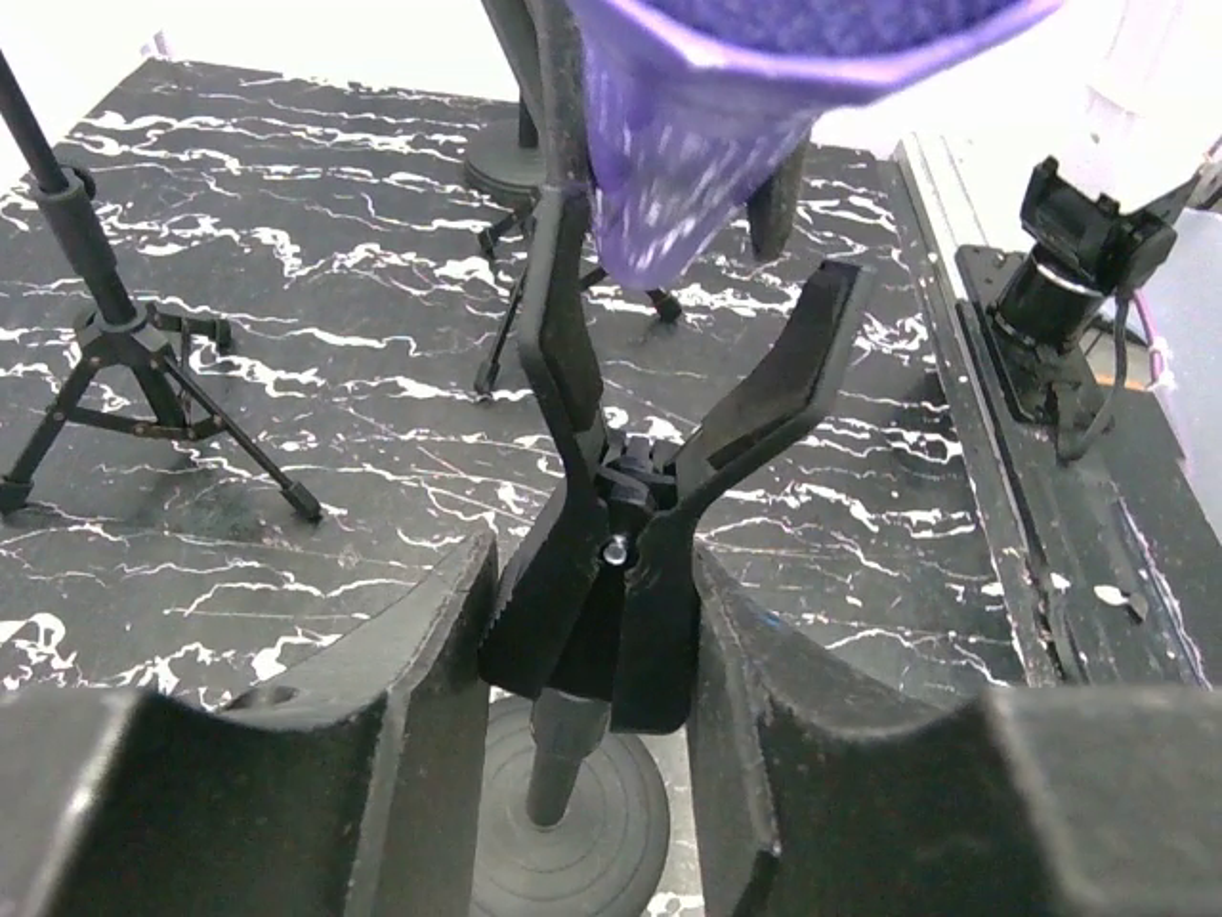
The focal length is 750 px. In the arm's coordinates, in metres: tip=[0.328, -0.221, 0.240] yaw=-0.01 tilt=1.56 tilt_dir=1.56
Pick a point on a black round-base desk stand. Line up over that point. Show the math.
Black round-base desk stand: pixel (548, 835)
Spot straight below the gripper: (551, 798)
Error right in the image ~ 0.001 m
Error up in the image ~ -0.001 m
Image right, in the arm's axes = (cos(yaw), sin(yaw)) = (cos(-0.01), sin(-0.01)) = (1.000, -0.010)
Image up, in the arm's axes = (-sin(yaw), cos(yaw)) = (0.010, 1.000)
Move = error right * image right + error up * image up = 0.001 * (1.000, -0.010) + (-0.001) * (0.010, 1.000) = (0.001, -0.001) m
Goal = tip + move = (0.328, -0.221) + (0.001, -0.001) = (0.329, -0.222) m
Length of the move = sqrt(0.001**2 + (-0.001)**2) = 0.001 m
Lined up before the move (within 0.02 m)? 0.001 < 0.02, so yes
